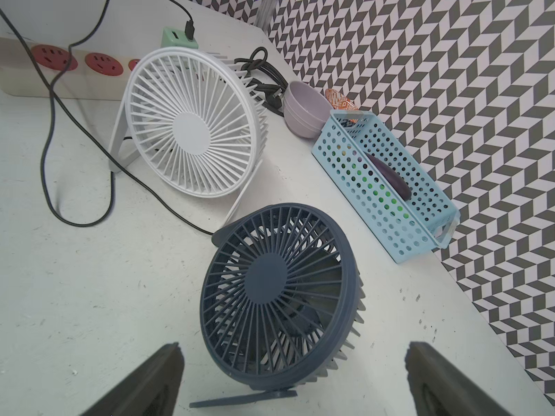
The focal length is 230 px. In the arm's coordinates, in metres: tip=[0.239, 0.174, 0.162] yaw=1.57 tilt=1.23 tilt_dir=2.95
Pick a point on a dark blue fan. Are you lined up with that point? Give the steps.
Dark blue fan: pixel (277, 288)
Where the gripper would land if it went straight down: (229, 376)
Error right in the picture ≈ 0.019 m
Error up in the picture ≈ 0.047 m
Picture right, in the arm's axes = (cos(yaw), sin(yaw)) = (cos(1.57), sin(1.57)) = (0.001, 1.000)
Picture up, in the arm's axes = (-sin(yaw), cos(yaw)) = (-1.000, 0.001)
Move = error right × picture right + error up × picture up = 0.019 × (0.001, 1.000) + 0.047 × (-1.000, 0.001) = (-0.047, 0.019) m
Target = tip + move = (0.239, 0.174) + (-0.047, 0.019) = (0.192, 0.193) m
Length of the move = √((-0.047)² + 0.019²) = 0.051 m
Lined up (within 0.02 m)? 0.051 ≥ 0.02, so no
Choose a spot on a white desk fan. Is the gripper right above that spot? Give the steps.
White desk fan: pixel (194, 129)
Where the gripper would land if it went straight down: (229, 376)
Error right in the picture ≈ -0.069 m
Error up in the picture ≈ 0.181 m
Picture right, in the arm's axes = (cos(yaw), sin(yaw)) = (cos(1.57), sin(1.57)) = (0.001, 1.000)
Picture up, in the arm's axes = (-sin(yaw), cos(yaw)) = (-1.000, 0.001)
Move = error right × picture right + error up × picture up = -0.069 × (0.001, 1.000) + 0.181 × (-1.000, 0.001) = (-0.181, -0.069) m
Target = tip + move = (0.239, 0.174) + (-0.181, -0.069) = (0.058, 0.105) m
Length of the move = √((-0.181)² + (-0.069)²) = 0.194 m
Lined up (within 0.02 m)? 0.194 ≥ 0.02, so no
